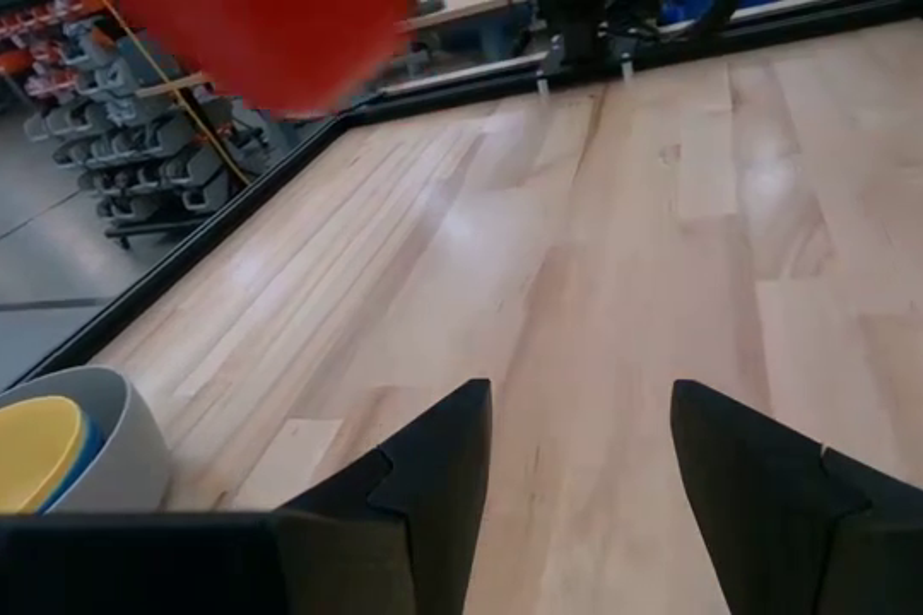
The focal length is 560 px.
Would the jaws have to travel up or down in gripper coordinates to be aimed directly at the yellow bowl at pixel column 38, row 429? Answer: down
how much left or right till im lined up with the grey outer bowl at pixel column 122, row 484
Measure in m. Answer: 0.229 left
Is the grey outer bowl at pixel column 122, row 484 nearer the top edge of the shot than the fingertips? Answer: no
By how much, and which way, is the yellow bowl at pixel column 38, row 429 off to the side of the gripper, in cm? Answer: 28.4 left
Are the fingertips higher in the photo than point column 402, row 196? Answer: no
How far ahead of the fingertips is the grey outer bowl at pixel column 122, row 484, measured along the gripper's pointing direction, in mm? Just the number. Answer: 144
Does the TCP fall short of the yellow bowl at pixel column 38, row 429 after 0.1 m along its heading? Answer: yes
